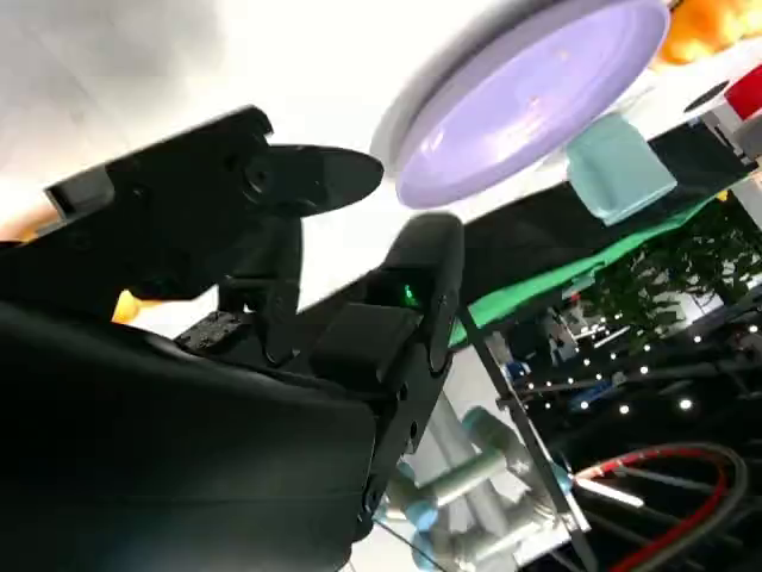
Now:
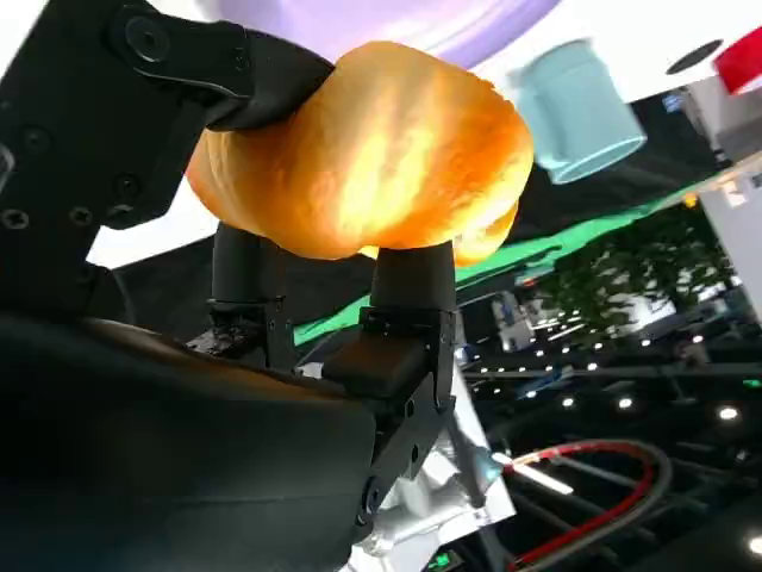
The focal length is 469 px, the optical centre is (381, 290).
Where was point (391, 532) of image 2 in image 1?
[471, 553]
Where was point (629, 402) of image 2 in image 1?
[689, 403]
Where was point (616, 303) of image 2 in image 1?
[660, 302]
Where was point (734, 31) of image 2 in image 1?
[738, 73]
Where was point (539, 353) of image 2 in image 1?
[586, 362]
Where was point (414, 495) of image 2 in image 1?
[489, 514]
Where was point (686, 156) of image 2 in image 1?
[713, 166]
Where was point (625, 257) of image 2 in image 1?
[662, 256]
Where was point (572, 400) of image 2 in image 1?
[628, 407]
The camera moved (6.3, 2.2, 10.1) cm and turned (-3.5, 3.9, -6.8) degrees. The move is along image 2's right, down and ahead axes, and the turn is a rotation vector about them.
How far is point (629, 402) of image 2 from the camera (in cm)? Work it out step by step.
Same point in image 1: (689, 403)
Lens distortion: small
Corrected for the turn = (689, 403) rotated by (3.5, -3.9, 6.8) degrees = (628, 401)
Shift in x = 628 − 629 = -1 px, too small to triangulate
Depth ≈ 441.0 cm
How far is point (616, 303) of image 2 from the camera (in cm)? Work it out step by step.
Same point in image 1: (660, 302)
Lens distortion: small
Corrected for the turn = (660, 302) rotated by (3.5, -3.9, 6.8) degrees = (616, 303)
Shift in x = 616 − 616 = 0 px, too small to triangulate
Depth ≈ 425.9 cm
